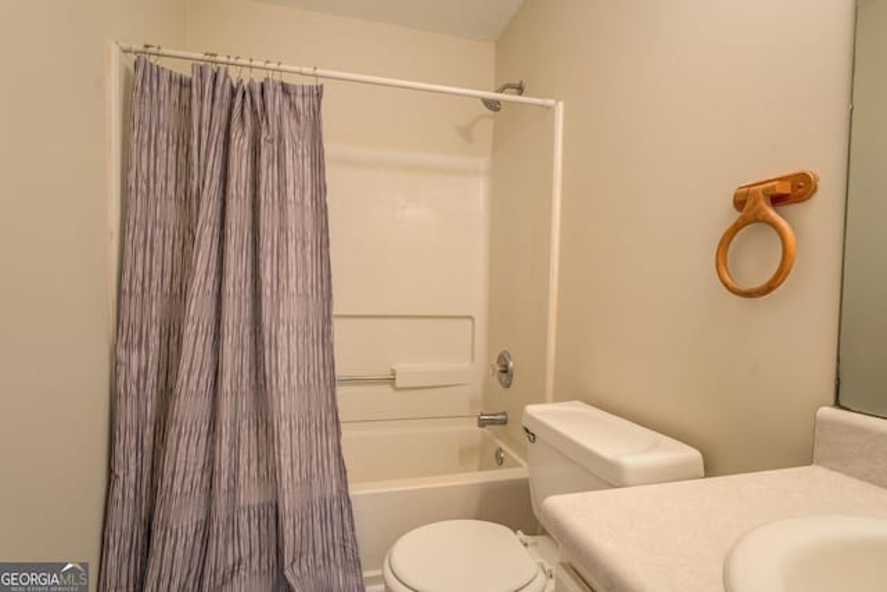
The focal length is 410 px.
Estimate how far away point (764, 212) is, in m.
0.778
